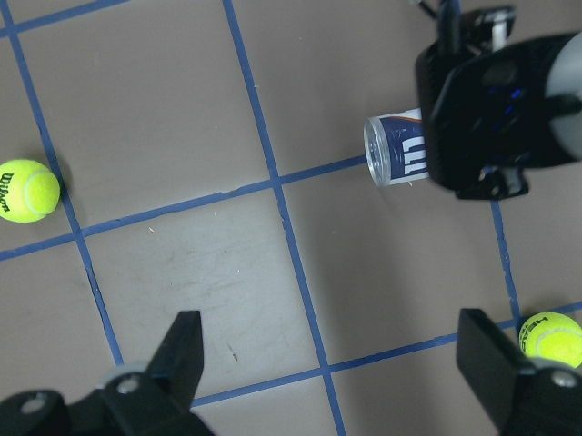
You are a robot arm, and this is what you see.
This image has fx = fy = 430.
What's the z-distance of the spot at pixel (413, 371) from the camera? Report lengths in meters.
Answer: 0.520 meters
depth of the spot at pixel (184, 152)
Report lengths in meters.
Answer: 0.485 meters
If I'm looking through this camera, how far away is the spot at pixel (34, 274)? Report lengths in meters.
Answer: 0.501 meters
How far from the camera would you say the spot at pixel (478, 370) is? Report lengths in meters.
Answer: 0.127 meters
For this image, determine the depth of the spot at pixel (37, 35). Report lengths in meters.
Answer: 0.468 meters
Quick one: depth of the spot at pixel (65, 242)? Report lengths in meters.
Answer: 0.496 meters
